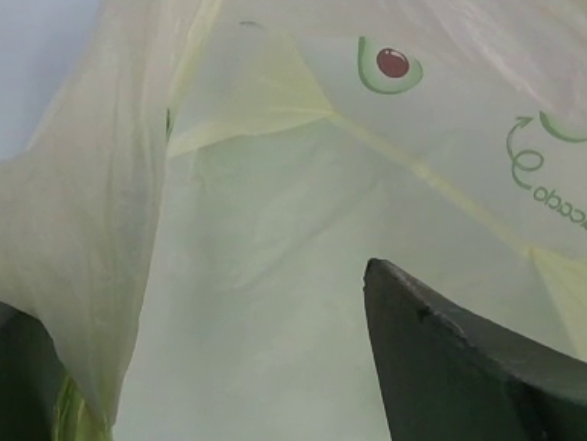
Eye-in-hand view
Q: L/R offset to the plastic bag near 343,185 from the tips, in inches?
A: 3.2 in right
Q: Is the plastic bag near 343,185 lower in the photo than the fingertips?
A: no
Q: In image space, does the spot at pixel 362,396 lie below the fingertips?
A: yes
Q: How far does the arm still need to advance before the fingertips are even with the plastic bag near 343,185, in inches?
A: approx. 7.3 in
